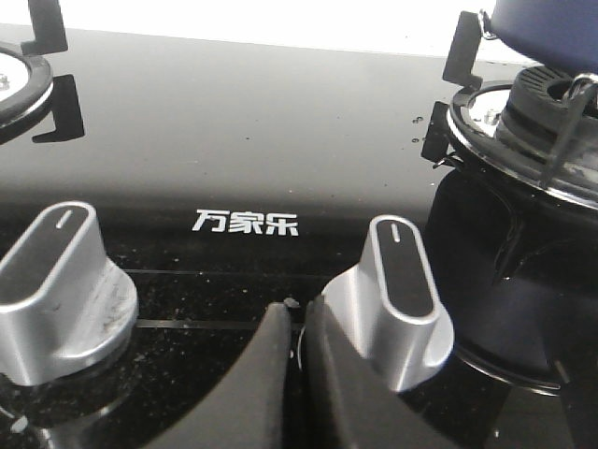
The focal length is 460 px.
Ignoring sideways offset, the silver knob at (x=397, y=300) is ahead of the fingertips along the tool axis by 0.007 m.
To be in line with the silver knob at (x=397, y=300), the fingertips should slide 0.026 m to the right.
Aligning the fingers with the silver knob at (x=397, y=300), as seen in the wrist camera, takes a vertical move of 0.006 m up.
